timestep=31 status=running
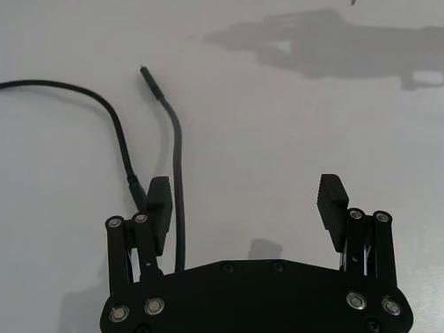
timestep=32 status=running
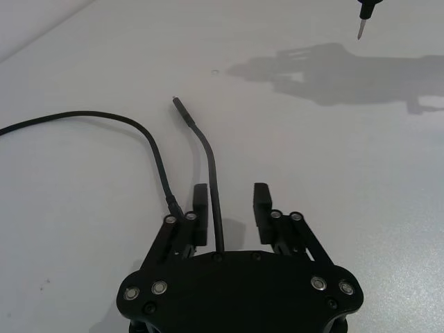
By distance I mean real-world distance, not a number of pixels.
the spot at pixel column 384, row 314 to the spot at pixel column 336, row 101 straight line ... 17 cm
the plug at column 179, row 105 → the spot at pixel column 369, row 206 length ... 17 cm
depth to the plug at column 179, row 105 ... 25 cm
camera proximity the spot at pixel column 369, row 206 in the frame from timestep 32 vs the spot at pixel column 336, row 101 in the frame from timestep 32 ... the spot at pixel column 369, row 206 in the frame from timestep 32
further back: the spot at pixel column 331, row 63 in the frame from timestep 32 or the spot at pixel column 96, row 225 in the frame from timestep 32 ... the spot at pixel column 331, row 63 in the frame from timestep 32
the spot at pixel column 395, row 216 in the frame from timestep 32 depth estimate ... 18 cm
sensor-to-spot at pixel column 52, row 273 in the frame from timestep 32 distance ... 17 cm
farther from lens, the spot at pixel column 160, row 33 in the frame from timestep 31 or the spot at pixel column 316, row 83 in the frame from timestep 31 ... the spot at pixel column 160, row 33 in the frame from timestep 31
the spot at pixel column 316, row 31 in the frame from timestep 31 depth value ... 31 cm
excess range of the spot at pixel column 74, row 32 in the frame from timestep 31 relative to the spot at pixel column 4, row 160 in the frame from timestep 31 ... 9 cm
